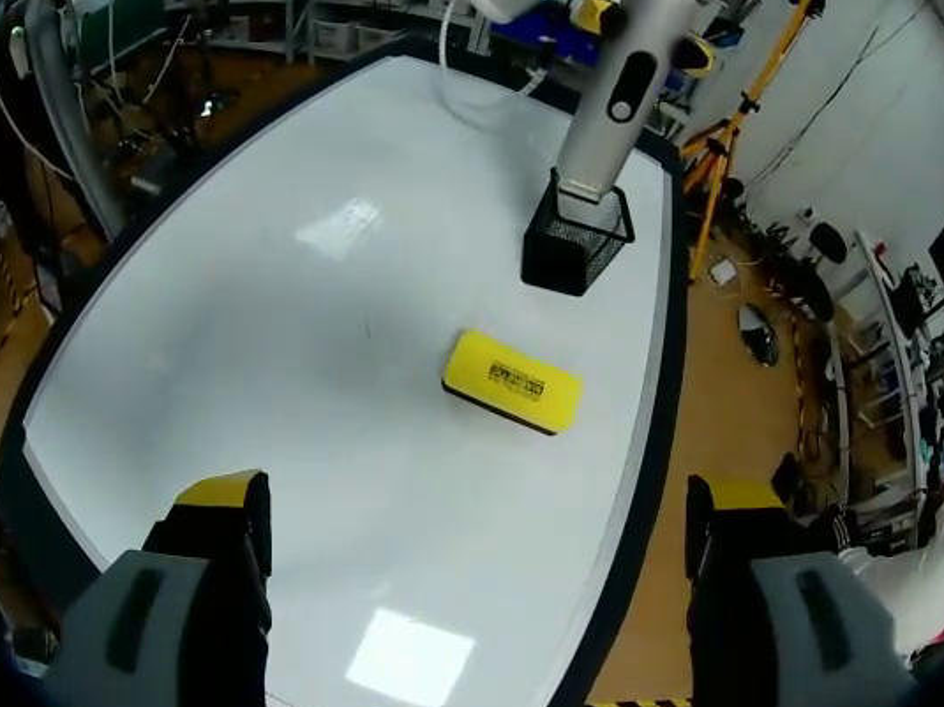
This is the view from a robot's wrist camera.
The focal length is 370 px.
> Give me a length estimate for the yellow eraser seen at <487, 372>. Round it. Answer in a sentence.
It's about 0.11m long.
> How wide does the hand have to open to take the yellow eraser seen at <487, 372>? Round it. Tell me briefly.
0.05m
